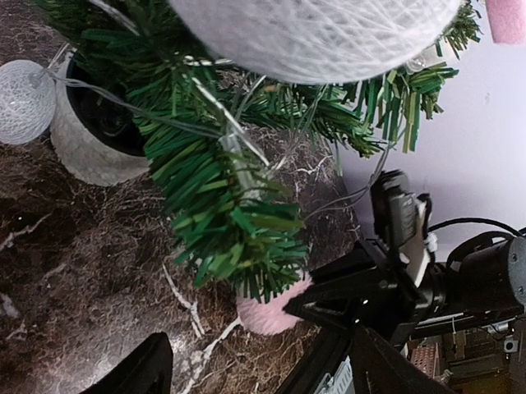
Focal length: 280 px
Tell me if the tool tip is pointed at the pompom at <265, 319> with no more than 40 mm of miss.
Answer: no
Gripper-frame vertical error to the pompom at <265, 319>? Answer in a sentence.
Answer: The TCP, moving up or down in the end effector's frame to center on the pompom at <265, 319>, needs to go 3 in down.
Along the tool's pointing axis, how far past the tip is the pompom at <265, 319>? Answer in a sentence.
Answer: The forward offset of the pompom at <265, 319> from the gripper's fingertips along the approach axis is 3 in.
